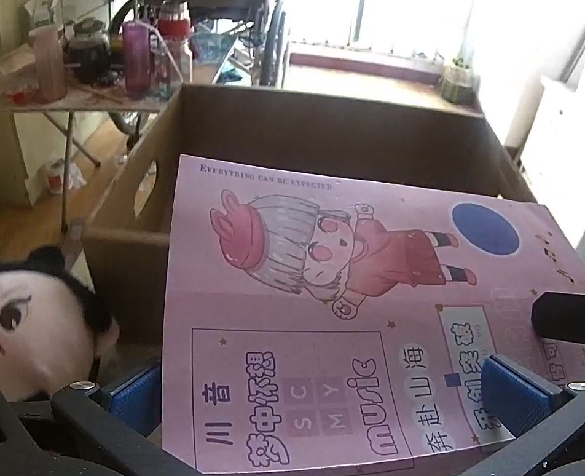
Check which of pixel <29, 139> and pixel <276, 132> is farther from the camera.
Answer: pixel <29, 139>
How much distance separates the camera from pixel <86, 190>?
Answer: 1.24 meters
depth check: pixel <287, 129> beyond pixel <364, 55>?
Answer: no
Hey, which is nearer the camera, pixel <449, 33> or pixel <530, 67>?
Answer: pixel <530, 67>
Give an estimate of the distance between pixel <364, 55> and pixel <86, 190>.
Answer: 1.41 meters
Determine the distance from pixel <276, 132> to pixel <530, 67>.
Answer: 1.36 meters
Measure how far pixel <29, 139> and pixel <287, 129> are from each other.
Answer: 0.96 meters
